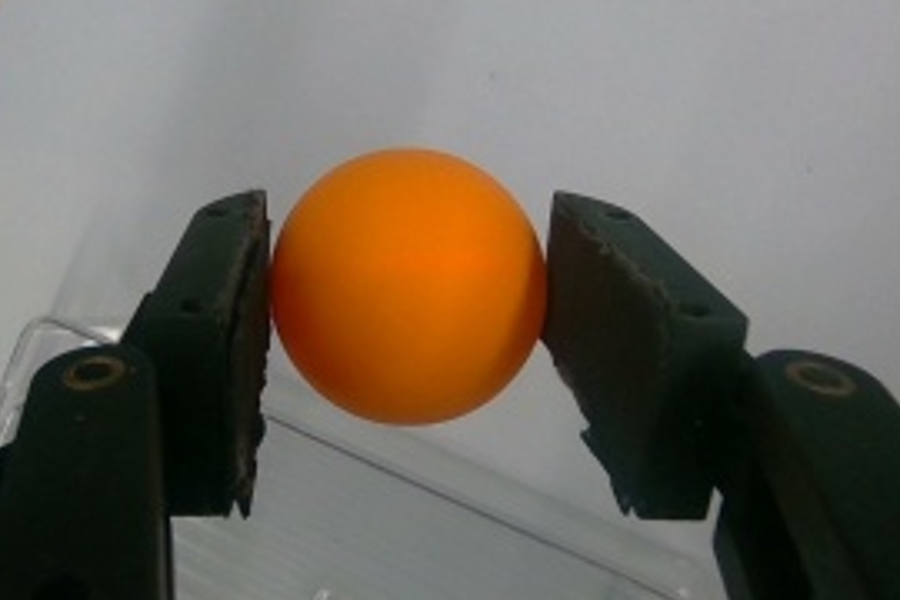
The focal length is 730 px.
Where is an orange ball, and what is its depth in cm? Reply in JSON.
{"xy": [408, 281], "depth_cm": 8.0}
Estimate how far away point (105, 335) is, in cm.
33.1
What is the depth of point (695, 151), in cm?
28.7
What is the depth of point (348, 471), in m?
0.300
